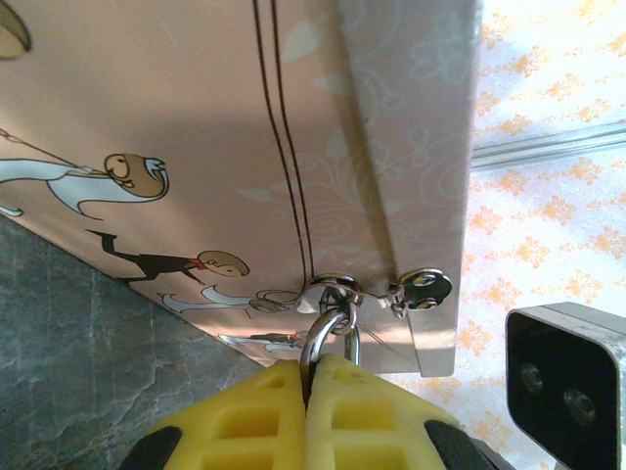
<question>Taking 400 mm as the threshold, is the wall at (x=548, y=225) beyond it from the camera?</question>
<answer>yep</answer>
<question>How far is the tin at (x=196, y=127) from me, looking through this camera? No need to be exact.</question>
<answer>56 mm</answer>
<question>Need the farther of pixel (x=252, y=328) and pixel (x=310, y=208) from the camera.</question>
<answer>pixel (x=252, y=328)</answer>
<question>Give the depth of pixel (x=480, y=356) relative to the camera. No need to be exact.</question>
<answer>636 mm</answer>
